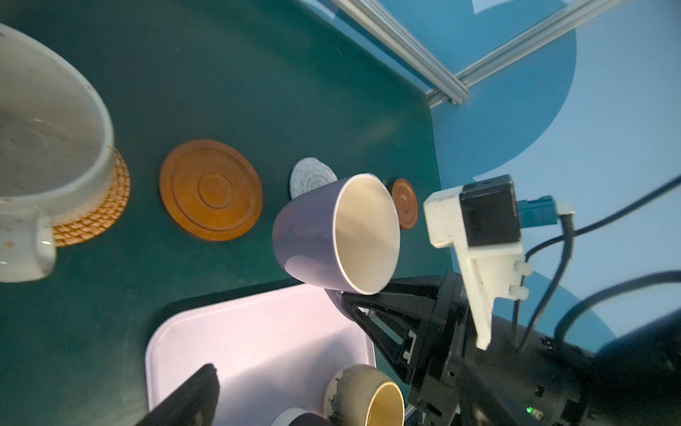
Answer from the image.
The camera sees pixel (x=353, y=397) at a depth of 30.0 cm.
Looking at the tray at (x=239, y=332) and the lavender mug at (x=306, y=240), the one further back is the tray.
The depth of pixel (x=473, y=382) is 7.9 cm.
The segment joining the lavender mug at (x=306, y=240) and pixel (x=145, y=100) has a length of 22.6 cm.
Judging by eye, pixel (x=493, y=99) is 63.4 cm from the camera.
In the real scene, the tray at (x=239, y=332) and pixel (x=391, y=365) are separated by 17.7 cm, point to point.
From the lens, pixel (x=391, y=365) is about 19.2 cm away.
The depth of pixel (x=145, y=100) is 24.2 cm.
